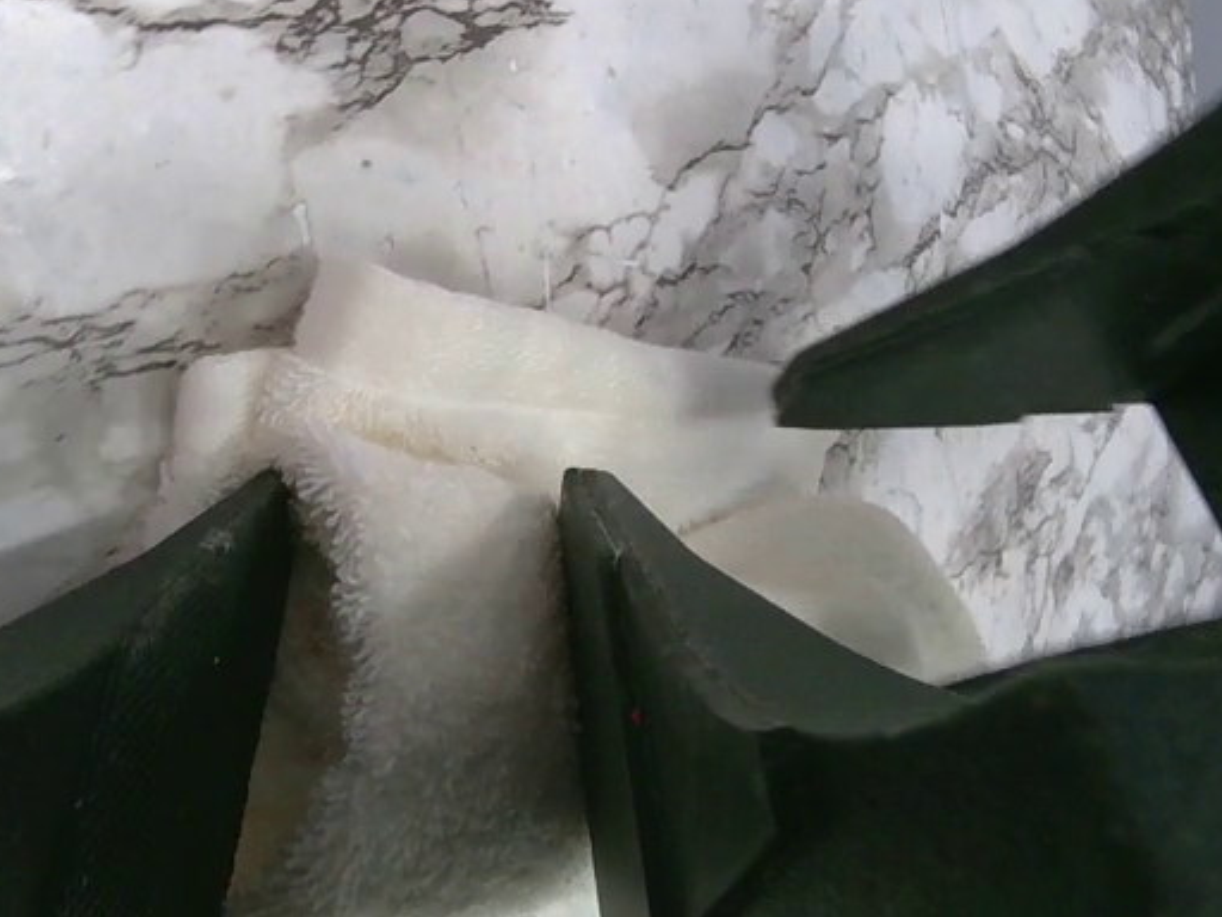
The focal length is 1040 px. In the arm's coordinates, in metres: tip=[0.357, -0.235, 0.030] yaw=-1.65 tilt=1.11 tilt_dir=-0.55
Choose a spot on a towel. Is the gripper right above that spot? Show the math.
Towel: at (435, 397)
Where the gripper would land: (419, 492)
Error right in the picture ≈ 0.007 m
Error up in the picture ≈ 0.014 m
Picture right, in the arm's axes = (cos(yaw), sin(yaw)) = (cos(-1.65), sin(-1.65)) = (-0.079, -0.997)
Picture up, in the arm's axes = (-sin(yaw), cos(yaw)) = (0.997, -0.079)
Move = error right · picture right + error up · picture up = 0.007 · (-0.079, -0.997) + 0.014 · (0.997, -0.079) = (0.013, -0.008) m
New position = tip + move = (0.357, -0.235) + (0.013, -0.008) = (0.370, -0.243) m
Length of the move = √(0.013² + (-0.008)²) = 0.015 m
Lined up (within 0.02 m)? 0.015 < 0.02, so yes
